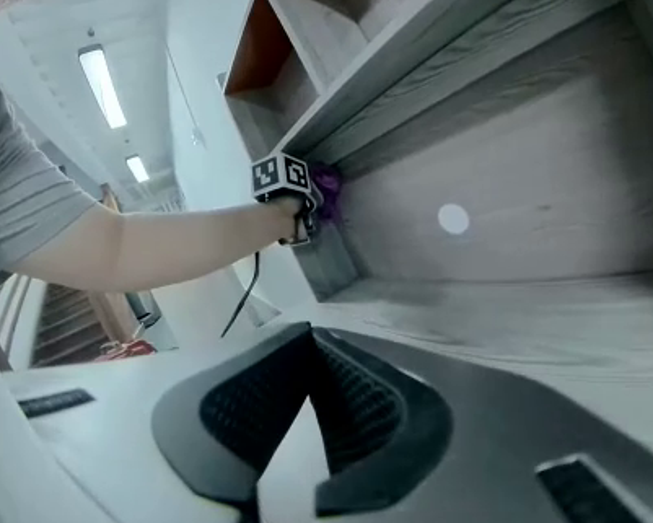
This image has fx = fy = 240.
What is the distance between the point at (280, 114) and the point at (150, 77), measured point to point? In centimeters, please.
Roughly 249.2cm.
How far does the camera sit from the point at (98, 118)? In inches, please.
It's about 71.8in away.
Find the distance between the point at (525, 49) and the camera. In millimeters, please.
142mm from the camera.
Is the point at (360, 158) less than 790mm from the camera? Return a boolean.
true
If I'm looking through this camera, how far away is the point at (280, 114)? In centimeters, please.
Estimated at 50.8cm.
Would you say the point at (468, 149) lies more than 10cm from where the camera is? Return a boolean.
true
